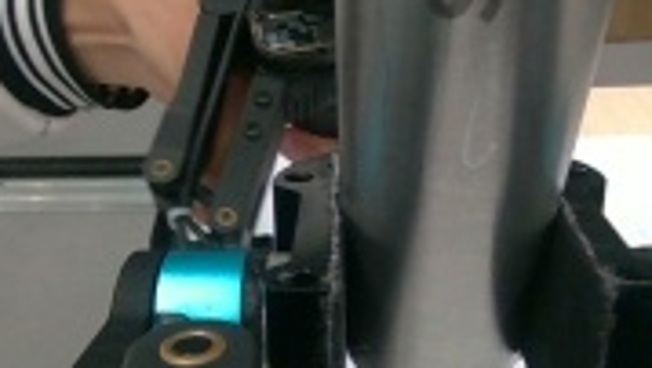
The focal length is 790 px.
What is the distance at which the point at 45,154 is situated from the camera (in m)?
1.622

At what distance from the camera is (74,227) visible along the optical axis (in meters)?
1.493

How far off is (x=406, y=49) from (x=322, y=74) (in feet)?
0.500

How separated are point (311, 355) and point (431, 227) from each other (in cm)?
1.8

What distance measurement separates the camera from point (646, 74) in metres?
1.882

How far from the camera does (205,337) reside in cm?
7.1

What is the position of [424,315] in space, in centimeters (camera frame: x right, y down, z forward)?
(1.1, 1.5, 8.9)

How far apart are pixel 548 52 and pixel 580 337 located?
1.16 inches

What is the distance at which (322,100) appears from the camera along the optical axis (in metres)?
0.224

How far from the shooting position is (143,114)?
1.729m

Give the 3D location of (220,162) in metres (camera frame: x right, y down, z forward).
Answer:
(-0.028, -0.006, 0.212)

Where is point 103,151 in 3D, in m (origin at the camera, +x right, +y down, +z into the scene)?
(-0.452, -0.067, 1.633)

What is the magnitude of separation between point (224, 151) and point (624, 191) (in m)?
0.395

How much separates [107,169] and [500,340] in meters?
1.536

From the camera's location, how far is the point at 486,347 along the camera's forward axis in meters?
0.093

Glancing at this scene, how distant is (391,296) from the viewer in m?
0.089

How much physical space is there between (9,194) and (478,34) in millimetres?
1584

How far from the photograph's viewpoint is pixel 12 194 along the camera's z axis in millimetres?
1525
